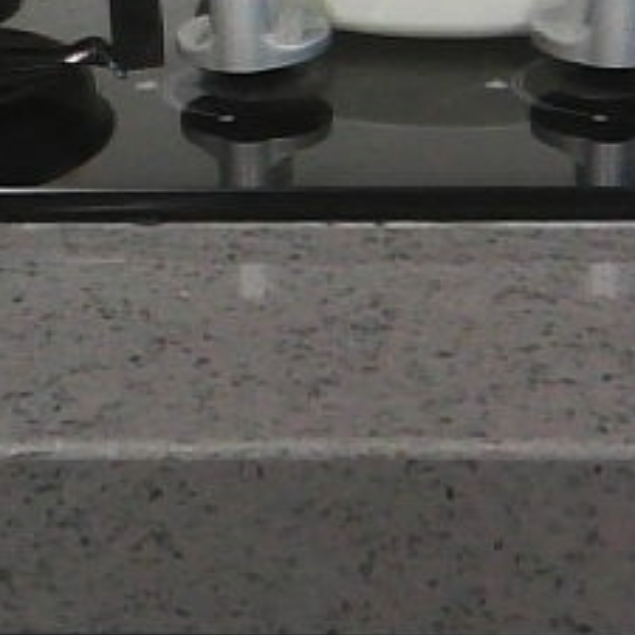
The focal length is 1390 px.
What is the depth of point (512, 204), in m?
0.31
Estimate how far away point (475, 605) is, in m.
0.24
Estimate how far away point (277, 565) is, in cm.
24.0
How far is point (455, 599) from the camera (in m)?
0.24
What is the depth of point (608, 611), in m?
0.24
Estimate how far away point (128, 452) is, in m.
0.23
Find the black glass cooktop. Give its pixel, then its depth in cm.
(145, 83), 83.7 cm
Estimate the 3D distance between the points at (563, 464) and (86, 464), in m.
0.08
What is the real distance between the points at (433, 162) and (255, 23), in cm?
52.1
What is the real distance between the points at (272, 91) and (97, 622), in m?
0.16
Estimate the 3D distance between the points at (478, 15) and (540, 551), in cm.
19.1
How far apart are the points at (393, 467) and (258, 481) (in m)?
0.02
